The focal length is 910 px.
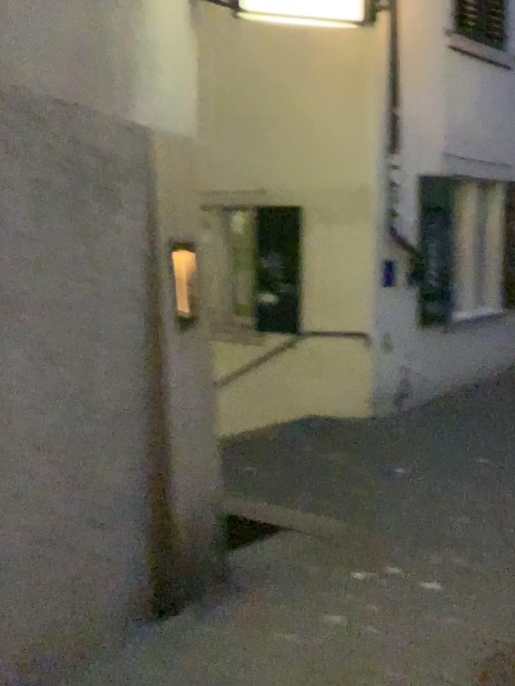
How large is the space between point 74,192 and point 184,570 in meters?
2.06

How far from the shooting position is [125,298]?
3772 mm

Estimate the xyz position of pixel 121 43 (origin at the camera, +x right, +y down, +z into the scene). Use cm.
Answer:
(-54, -117, 351)

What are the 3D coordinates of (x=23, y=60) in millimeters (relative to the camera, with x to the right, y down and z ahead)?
(-719, -865, 2762)

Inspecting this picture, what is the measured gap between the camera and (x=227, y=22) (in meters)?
4.70

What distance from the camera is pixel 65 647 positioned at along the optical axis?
327cm

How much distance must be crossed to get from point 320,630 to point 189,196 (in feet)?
7.11

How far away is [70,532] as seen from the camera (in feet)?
10.7

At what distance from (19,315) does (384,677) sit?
1952mm

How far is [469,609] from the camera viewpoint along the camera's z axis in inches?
177

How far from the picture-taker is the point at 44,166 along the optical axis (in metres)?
2.97

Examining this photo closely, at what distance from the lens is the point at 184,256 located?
4384mm

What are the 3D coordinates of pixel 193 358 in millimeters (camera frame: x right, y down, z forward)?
(-309, 71, 4448)

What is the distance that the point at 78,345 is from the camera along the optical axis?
3326mm

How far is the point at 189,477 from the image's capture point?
4391 millimetres
